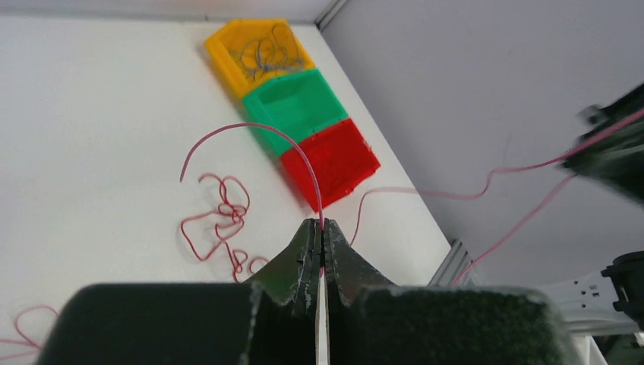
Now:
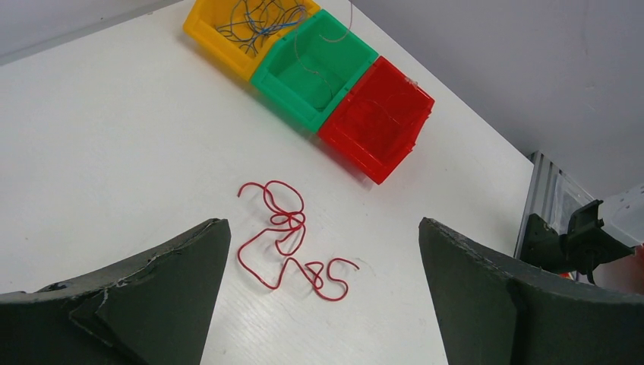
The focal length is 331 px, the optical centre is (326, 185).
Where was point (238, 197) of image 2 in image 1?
[198, 182]
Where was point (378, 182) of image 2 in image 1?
[315, 211]
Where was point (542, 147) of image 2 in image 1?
[462, 237]
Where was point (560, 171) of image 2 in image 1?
[472, 261]
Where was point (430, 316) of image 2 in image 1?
[323, 333]
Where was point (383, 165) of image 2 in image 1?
[322, 198]
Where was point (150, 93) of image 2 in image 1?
[159, 80]
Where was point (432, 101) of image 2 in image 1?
[378, 164]
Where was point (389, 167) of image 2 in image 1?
[327, 201]
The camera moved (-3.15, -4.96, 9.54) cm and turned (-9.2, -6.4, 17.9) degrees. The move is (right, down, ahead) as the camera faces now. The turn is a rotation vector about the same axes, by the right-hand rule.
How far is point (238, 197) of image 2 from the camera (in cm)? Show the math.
In image 1: (198, 182)
Lens distortion: small
Corrected for the turn = (198, 182) rotated by (9.2, 6.4, -17.9) degrees = (235, 163)
Shift in y = 163 - 197 = -34 px
Pixels from centre = 163 - 185 = -22 px
Depth = (focal length · move down - pixels from centre · move ahead) / shift = (331 · (-4.96) - (-22) · 9.54) / (-34) = (-1641.76 - (-209.88)) / (-34) = -1431.88 / (-34) = 42.1 cm
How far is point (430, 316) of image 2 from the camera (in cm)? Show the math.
In image 1: (323, 333)
Lens distortion: small
Corrected for the turn = (323, 333) rotated by (9.2, 6.4, -17.9) degrees = (395, 264)
Shift in y = 264 - 316 = -52 px
Pixels from centre = 264 - 185 = 79 px
Depth = (focal length · move down - pixels from centre · move ahead) / shift = (331 · (-4.96) - 79 · 9.54) / (-52) = (-1641.76 - 753.66) / (-52) = -2395.42 / (-52) = 46.1 cm
